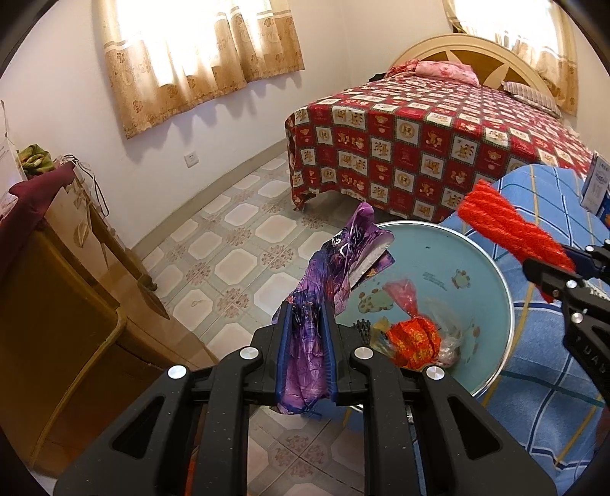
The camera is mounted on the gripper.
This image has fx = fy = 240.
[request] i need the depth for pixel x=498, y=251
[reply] 0.25m
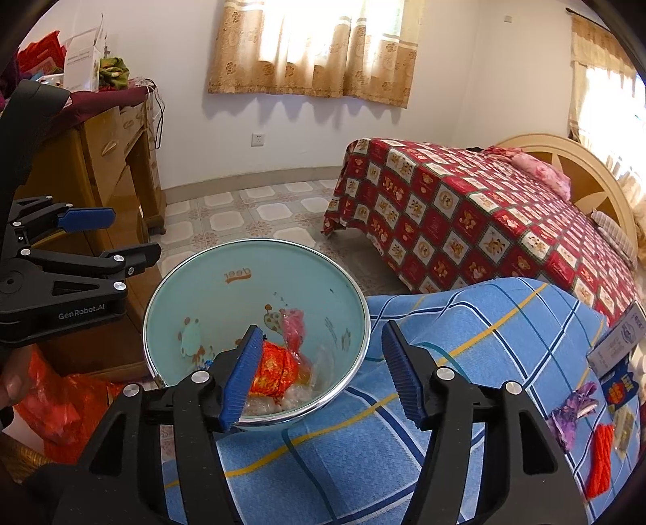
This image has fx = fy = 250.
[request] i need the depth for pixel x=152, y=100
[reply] 0.89m
